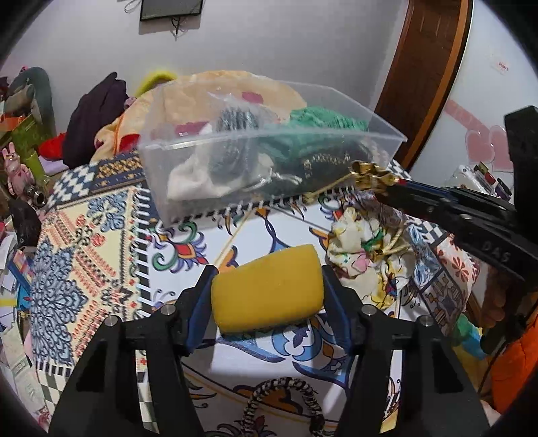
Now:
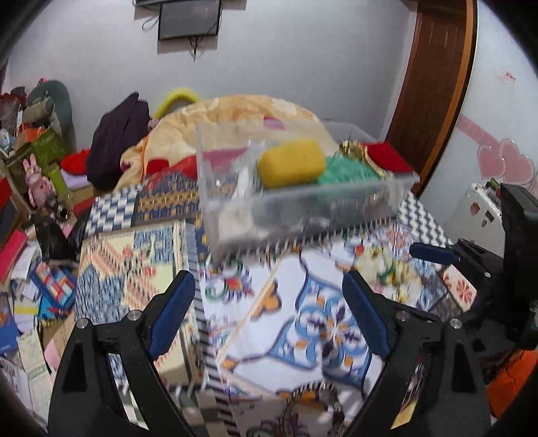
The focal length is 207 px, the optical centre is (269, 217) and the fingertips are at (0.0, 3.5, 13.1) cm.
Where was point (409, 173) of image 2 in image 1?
[396, 132]
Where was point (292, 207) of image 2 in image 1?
[256, 153]
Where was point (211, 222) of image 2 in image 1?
[153, 169]
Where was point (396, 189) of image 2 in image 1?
[381, 149]
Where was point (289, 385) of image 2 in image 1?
[250, 381]
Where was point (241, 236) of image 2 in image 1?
[194, 190]
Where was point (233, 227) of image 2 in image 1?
[185, 181]
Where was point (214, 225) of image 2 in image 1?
[160, 175]
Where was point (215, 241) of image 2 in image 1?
[163, 195]
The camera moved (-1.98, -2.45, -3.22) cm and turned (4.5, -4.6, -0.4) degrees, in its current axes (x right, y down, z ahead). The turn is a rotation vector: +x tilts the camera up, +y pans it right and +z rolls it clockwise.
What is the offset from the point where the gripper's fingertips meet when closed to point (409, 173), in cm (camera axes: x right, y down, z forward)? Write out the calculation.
Same point in image 1: (396, 132)
Lens distortion: too large to triangulate
Estimated depth ≈ 21.4 cm
Right of the camera ≈ 17.7 cm
Down from the camera ≈ -5.6 cm
From the fingertips = (right, down, depth) - fingertips = (17.7, -5.6, 21.4) - (0.0, 3.5, 13.1) = (17.7, -9.1, 8.3) cm
Is that point where the fingertips would close? no
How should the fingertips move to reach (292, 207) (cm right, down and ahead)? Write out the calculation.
Same point in image 1: (256, 153)
Lens distortion: small
Corrected for the turn = (256, 153) rotated by (-4.5, 4.6, 0.4) degrees = (273, 170)
Shift in y = 170 - 207 = -37 px
Pixels from centre = 170 - 217 = -47 px
Depth = (focal length * move down - pixels from centre * move ahead) / shift = (207 * (-2.45) - (-47) * (-3.22)) / (-37) = (-507.15 - 151.34) / (-37) = -658.49 / (-37) = 17.8 cm
Right of the camera = (x - centre x) * depth / focal length = (292 - 269) * 17.8 / 207 = 2.0 cm
Down from the camera = (y - centre y) * depth / focal length = (207 - 217) * 17.8 / 207 = -0.9 cm
From the fingertips = (right, down, depth) - fingertips = (2.0, -0.9, 17.8) - (0.0, 3.5, 13.1) = (2.0, -4.4, 4.7) cm
Is that point where the fingertips would close? no
